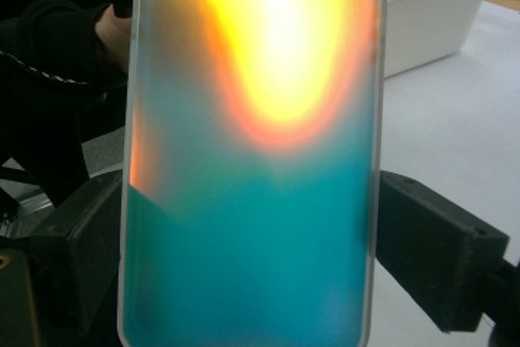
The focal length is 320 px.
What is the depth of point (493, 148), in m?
0.269
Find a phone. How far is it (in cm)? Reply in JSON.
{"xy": [253, 135], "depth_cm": 7.8}
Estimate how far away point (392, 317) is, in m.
0.202
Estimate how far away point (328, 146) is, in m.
0.077
